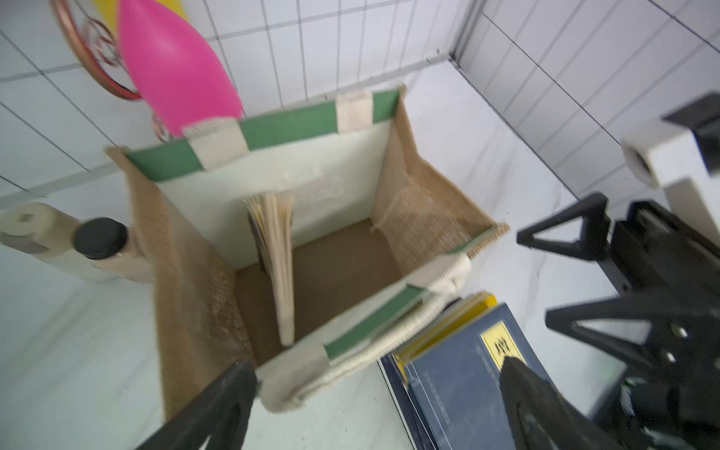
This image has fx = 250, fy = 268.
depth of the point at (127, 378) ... 31.1 centimetres
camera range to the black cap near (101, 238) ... 27.7 centimetres
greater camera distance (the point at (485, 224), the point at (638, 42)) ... the point at (638, 42)
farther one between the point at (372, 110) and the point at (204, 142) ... the point at (372, 110)
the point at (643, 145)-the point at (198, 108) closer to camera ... the point at (643, 145)
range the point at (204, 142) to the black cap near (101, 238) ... 20.3 centimetres
